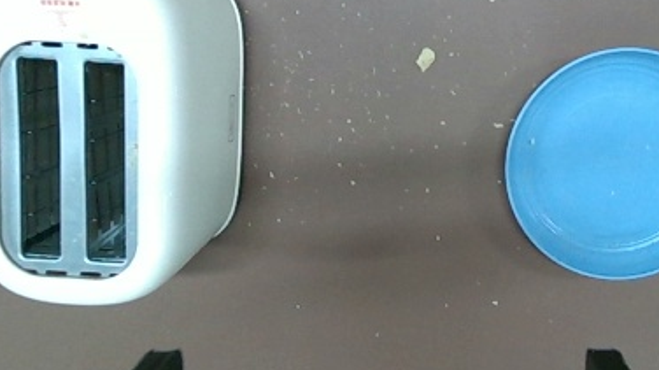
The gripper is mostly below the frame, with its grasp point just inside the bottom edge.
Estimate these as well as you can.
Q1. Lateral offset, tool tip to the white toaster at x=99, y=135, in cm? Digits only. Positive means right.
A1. -20.3

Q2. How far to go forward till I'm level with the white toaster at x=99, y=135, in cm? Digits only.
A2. 27.3

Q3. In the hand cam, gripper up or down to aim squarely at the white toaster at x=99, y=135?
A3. up

